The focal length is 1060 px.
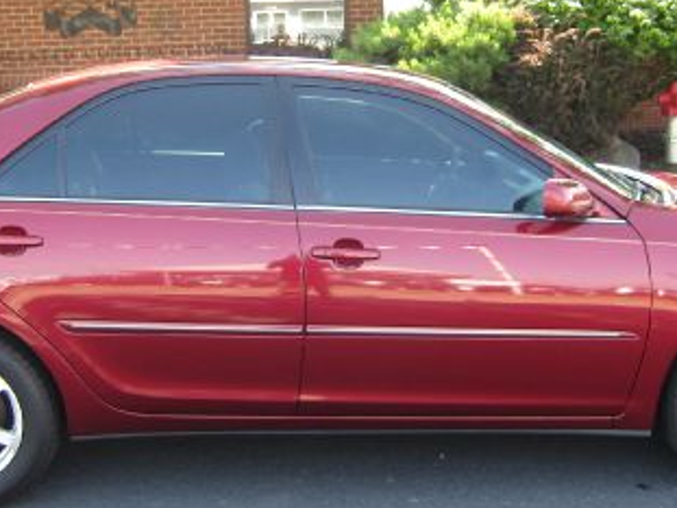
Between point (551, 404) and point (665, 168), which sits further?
point (665, 168)

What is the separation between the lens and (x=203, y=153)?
379 centimetres

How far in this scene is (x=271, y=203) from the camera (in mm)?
3693

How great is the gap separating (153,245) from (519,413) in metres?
1.43

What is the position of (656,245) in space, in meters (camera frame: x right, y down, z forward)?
(1.11, -0.03, 3.72)

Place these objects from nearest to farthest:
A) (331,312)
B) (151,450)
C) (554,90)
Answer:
(331,312)
(151,450)
(554,90)

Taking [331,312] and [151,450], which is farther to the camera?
[151,450]

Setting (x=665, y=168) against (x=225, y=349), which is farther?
(x=665, y=168)

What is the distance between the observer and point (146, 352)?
3.69m

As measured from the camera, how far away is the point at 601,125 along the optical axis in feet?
34.5

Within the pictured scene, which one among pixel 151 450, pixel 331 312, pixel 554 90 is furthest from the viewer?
pixel 554 90

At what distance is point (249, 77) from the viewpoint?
3.83 metres

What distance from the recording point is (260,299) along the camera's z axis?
3637 mm

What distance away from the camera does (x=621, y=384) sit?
3.77m

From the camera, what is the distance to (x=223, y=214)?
12.1 ft

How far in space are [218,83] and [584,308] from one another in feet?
5.01

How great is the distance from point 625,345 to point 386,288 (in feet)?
2.83

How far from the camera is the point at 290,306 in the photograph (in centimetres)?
364

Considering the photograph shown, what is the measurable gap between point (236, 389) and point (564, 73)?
7.04 metres

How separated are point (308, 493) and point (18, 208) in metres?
1.46

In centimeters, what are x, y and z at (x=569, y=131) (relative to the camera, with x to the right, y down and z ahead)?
(224, -119, 1029)

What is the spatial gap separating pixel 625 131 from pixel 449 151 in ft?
28.7

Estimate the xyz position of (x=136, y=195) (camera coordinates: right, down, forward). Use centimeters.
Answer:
(-71, -21, 373)
